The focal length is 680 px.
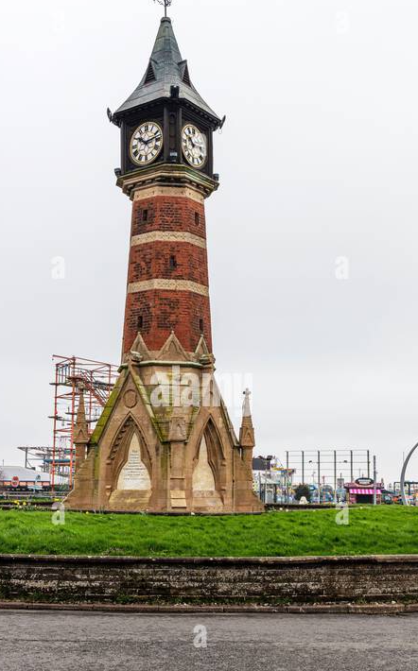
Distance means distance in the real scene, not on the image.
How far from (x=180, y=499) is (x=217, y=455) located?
2838 millimetres

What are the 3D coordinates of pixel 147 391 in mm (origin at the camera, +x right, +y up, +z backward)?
(-2280, -2135, -24828)

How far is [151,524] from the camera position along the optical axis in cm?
1870

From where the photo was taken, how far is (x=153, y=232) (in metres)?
27.0

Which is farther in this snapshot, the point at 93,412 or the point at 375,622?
the point at 93,412

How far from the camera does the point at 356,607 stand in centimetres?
1308

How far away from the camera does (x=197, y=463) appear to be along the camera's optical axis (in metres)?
24.3

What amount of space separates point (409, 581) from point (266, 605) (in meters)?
3.16

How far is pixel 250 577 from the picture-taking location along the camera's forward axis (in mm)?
13155

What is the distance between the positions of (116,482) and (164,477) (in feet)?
6.81

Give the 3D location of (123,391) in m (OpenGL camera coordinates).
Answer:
(-3.16, -2.14, -24.91)

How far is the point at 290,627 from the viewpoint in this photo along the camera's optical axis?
11304 mm

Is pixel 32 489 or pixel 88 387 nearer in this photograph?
pixel 88 387

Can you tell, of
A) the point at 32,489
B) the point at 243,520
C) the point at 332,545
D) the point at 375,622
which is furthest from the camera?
the point at 32,489

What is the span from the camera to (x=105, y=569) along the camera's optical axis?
1301 cm

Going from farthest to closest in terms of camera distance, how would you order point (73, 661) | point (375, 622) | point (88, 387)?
point (88, 387) > point (375, 622) > point (73, 661)

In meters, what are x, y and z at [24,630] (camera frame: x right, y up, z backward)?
(-3.04, -4.85, -10.51)

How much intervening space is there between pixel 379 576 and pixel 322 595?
1302 mm

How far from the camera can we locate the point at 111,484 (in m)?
24.1

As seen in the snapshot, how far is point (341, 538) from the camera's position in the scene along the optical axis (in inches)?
662

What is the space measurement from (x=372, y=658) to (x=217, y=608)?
450 centimetres

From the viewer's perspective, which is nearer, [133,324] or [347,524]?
[347,524]

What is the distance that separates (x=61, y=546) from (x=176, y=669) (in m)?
7.67
